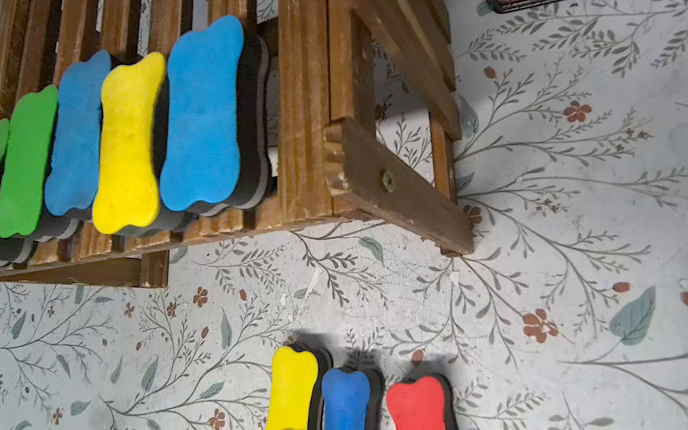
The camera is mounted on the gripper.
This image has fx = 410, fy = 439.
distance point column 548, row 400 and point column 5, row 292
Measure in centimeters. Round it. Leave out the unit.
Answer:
62
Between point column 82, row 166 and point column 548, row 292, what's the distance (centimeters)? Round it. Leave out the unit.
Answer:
26
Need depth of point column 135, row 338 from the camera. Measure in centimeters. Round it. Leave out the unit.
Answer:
42
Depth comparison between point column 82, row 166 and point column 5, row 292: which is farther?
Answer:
point column 5, row 292
